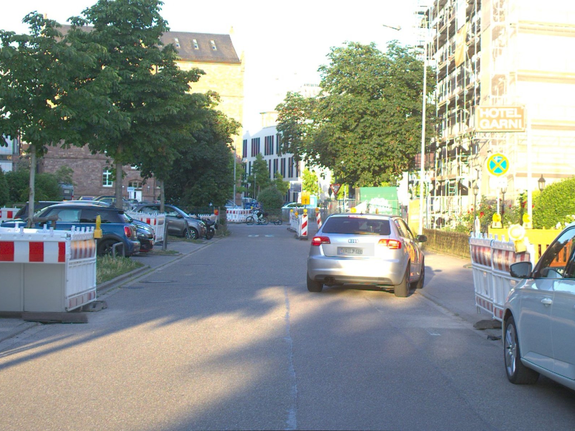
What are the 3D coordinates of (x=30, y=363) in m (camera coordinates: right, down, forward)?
(-2.35, 1.34, 11.23)

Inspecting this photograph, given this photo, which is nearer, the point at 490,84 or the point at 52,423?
the point at 52,423

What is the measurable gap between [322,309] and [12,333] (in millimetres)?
5163

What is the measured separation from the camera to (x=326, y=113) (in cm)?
6635

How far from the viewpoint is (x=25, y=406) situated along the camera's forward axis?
899 cm

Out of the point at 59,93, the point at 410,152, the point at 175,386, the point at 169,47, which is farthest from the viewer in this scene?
the point at 410,152

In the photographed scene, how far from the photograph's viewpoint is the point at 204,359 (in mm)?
11482

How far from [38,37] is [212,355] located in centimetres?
1355

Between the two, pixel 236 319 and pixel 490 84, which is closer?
pixel 236 319

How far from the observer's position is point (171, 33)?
39123 millimetres

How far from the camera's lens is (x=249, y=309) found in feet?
56.5

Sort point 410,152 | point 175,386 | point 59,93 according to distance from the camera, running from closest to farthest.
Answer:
1. point 175,386
2. point 59,93
3. point 410,152

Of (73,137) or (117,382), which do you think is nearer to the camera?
(117,382)

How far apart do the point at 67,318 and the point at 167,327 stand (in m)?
1.37

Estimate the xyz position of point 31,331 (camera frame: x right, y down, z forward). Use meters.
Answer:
(-2.96, 1.33, 14.24)

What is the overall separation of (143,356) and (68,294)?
239 inches

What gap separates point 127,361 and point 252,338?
7.27 ft

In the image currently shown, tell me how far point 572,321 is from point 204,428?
8.89ft

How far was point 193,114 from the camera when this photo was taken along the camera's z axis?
37.9m

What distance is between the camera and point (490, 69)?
60628mm

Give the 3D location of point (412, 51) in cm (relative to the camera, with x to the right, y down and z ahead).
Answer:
(681, -890, 6723)

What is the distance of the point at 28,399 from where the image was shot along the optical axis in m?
9.23

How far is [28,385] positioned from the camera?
990 cm
